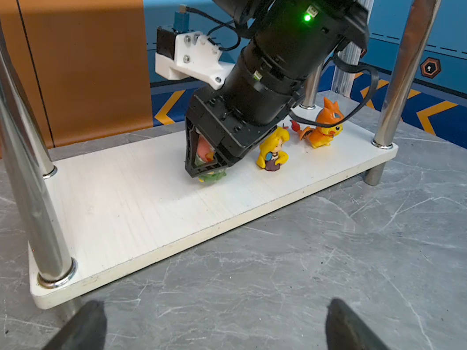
lateral correction for the yellow-haired figurine near x=271, y=158: right
jaw tips to the pink-orange toy figurine near x=318, y=136 forward along the approach axis: 33 cm
the pink-orange toy figurine near x=318, y=136 side relative to gripper (left/right): right
fingertip plane to the yellow-haired figurine near x=271, y=158: 28 cm
